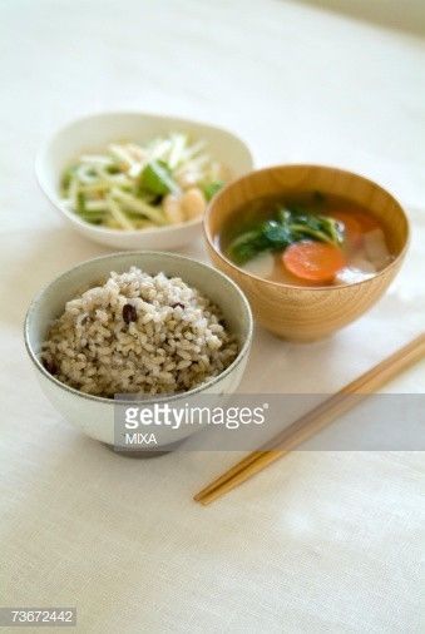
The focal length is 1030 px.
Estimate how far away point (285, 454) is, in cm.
55.7
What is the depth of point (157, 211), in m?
0.68
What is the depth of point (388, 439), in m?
0.57
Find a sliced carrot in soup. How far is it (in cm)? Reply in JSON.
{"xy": [314, 261], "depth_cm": 61.3}
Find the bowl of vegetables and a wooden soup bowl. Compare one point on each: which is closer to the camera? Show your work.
Bowl of vegetables: at (138, 176), depth ≈ 69.9 cm
Wooden soup bowl: at (307, 301), depth ≈ 56.4 cm
Depths: 56.4 < 69.9
Closer: wooden soup bowl
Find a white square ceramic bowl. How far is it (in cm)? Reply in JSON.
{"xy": [136, 132], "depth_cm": 75.4}
